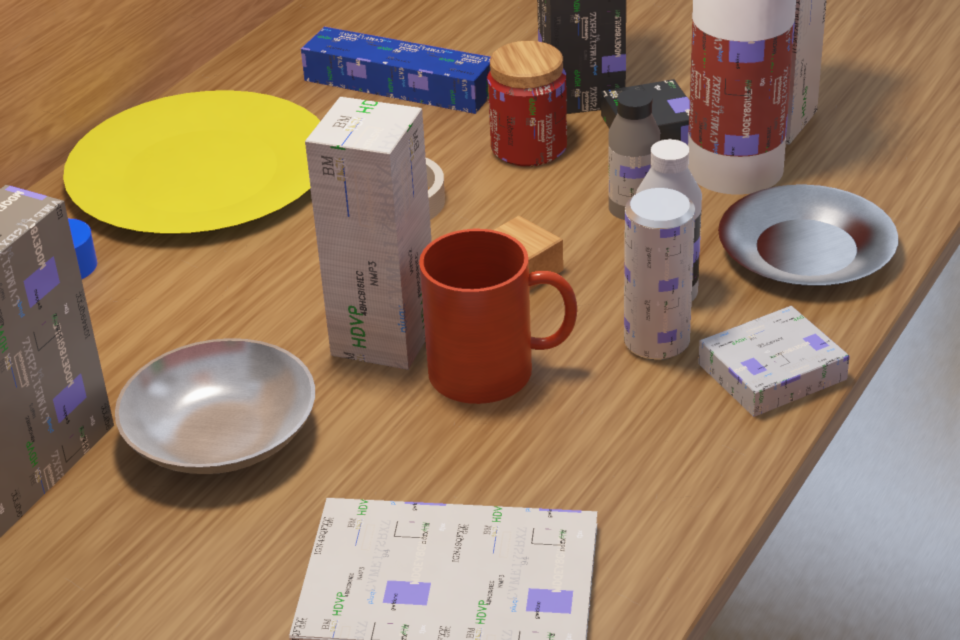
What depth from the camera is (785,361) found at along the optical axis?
1.342 meters

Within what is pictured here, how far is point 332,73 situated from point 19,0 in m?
0.331

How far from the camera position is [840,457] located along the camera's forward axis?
7.429ft

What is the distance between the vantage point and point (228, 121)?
5.585 feet

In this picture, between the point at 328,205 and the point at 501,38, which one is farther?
the point at 501,38

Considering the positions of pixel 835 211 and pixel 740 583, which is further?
pixel 740 583

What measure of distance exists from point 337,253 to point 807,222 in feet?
1.439

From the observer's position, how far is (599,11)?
1638mm

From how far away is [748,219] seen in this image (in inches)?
59.94

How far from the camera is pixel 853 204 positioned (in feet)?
5.009

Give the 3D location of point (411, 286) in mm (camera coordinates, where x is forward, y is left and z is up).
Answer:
(1366, 54, 26)

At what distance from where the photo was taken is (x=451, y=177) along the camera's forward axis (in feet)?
5.310

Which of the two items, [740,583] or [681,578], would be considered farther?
[740,583]

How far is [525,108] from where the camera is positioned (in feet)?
5.194

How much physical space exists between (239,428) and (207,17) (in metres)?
0.610

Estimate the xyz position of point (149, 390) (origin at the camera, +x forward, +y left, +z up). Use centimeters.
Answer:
(135.5, 25.7, -5.5)

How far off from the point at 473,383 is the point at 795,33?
1.563ft

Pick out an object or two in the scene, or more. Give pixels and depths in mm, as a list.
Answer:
- box (397,69): 1716 mm
- plate (808,234): 1513 mm
